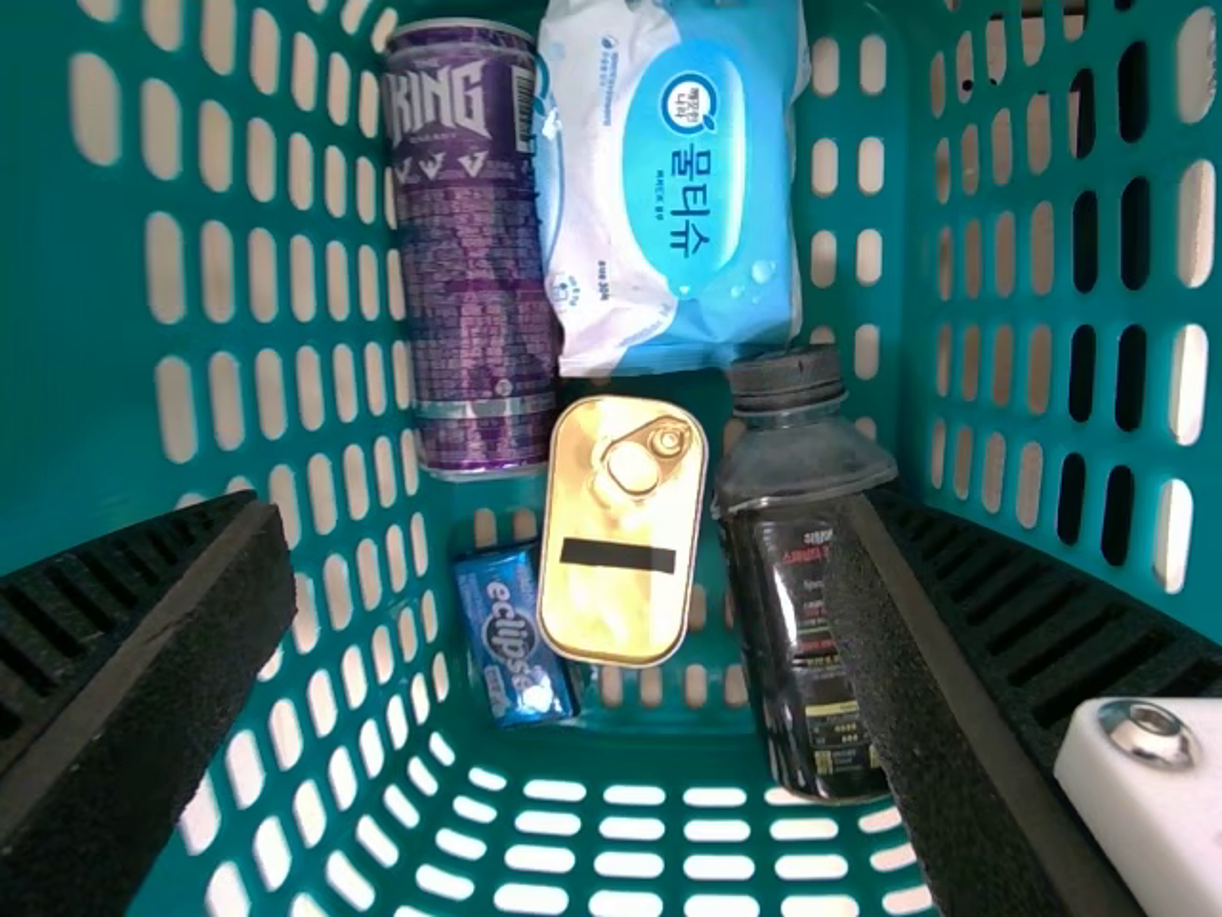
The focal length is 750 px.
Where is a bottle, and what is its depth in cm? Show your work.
Pixel: (799, 459)
Endpoints: (796, 790), (809, 346)
Span in the image = sqrt((809 - 796)**2 + (790 - 346)**2) = 444 px
Real span ~ 16.3 cm
Depth = focal length * real span / span in the image = 750 * 16.3 / 444 = 27.5 cm
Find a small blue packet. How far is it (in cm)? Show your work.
Pixel: (524, 677)
Endpoints: (492, 551), (536, 723)
Span in the image = sqrt((536 - 492)**2 + (723 - 551)**2) = 178 px
Real span ~ 7.8 cm
Depth = focal length * real span / span in the image = 750 * 7.8 / 178 = 32.9 cm
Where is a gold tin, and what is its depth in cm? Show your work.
Pixel: (625, 486)
Endpoints: (608, 661), (634, 399)
Span in the image = sqrt((634 - 608)**2 + (661 - 399)**2) = 263 px
Real span ~ 10.0 cm
Depth = focal length * real span / span in the image = 750 * 10.0 / 263 = 28.5 cm
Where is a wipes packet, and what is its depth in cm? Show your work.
Pixel: (663, 144)
Endpoints: (539, 188), (789, 188)
Span in the image = 789 - 539 = 250 px
Real span ~ 8.9 cm
Depth = focal length * real span / span in the image = 750 * 8.9 / 250 = 26.7 cm
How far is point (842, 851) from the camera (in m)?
0.277
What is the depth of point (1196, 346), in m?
0.160
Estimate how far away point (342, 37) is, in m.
0.245
